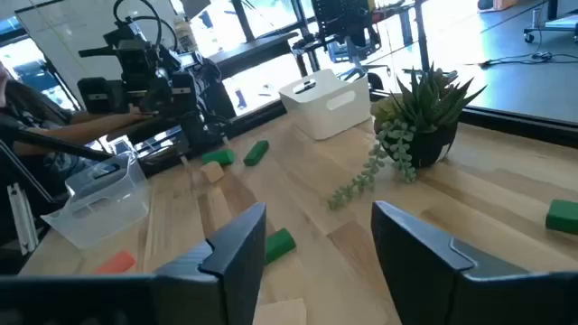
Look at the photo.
- To center the gripper on the white bin located at (328, 107), go left or right? Reply in plain English.
- right
- Still short of the green cube located at (563, 212) after the jaws advance 12 in straight ahead? Yes or no?
- no
- sideways + vertical offset from gripper axis to the green cube located at (563, 212)
No need to be exact. Reply in plain English.
- Needs 9 in right and 3 in down to point at the green cube located at (563, 212).
- From where this photo was taken, how far away is the white bin located at (328, 107)? No need to be exact. Reply in plain English.
- 21 in.
